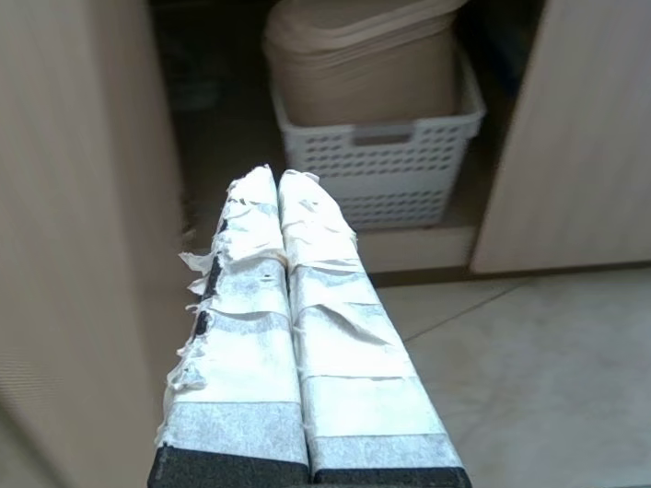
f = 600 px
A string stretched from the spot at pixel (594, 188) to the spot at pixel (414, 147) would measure 8.9 inches.
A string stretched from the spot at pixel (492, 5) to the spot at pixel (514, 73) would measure 5.9 inches.
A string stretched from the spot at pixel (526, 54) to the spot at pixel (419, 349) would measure 16.5 inches.
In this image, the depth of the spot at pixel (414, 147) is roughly 32.1 inches.
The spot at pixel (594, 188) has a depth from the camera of 32.0 inches.
